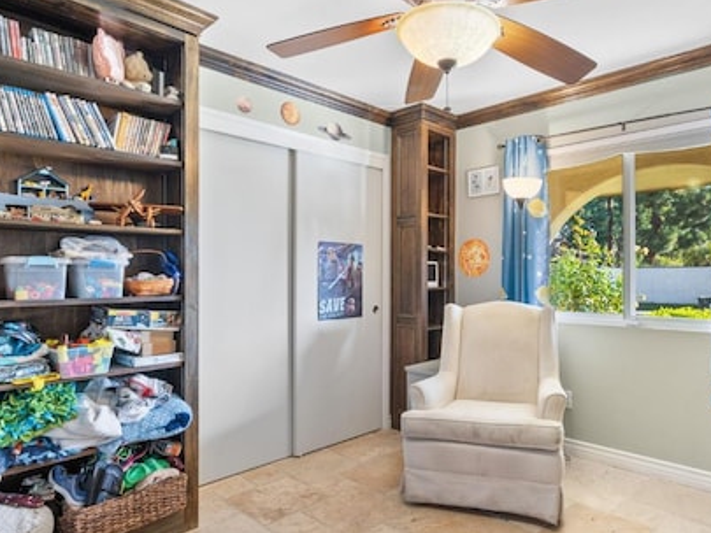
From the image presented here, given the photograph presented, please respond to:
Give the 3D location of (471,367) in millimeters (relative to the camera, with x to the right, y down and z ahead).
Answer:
(728, 623, 2985)

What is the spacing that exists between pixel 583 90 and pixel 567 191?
0.67 metres

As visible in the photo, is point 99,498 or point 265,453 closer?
point 99,498

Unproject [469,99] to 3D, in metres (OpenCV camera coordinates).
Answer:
(0.83, -1.19, 3.45)

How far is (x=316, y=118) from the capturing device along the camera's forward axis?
3.42 m

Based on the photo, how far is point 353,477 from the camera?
9.55ft

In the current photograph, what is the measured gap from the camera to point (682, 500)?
238 centimetres

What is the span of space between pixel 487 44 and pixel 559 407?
1731 millimetres

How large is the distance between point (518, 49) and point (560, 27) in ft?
2.31

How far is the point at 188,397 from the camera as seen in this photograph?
7.98ft

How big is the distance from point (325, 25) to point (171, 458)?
219 cm

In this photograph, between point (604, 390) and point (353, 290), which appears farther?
point (353, 290)

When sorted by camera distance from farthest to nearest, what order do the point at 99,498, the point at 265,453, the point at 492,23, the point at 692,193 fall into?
the point at 265,453 > the point at 692,193 > the point at 99,498 > the point at 492,23

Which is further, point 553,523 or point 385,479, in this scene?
point 385,479

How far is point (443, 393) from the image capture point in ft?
9.21

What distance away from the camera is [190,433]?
8.02ft

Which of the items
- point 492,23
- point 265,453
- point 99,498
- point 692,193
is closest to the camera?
point 492,23

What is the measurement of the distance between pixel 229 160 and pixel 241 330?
1003mm

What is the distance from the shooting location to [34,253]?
236 centimetres

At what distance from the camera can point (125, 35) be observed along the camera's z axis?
2397 millimetres

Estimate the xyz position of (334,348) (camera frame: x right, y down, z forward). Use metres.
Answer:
(-0.12, 0.57, 3.52)

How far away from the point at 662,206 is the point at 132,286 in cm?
292

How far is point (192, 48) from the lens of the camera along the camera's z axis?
2.43m
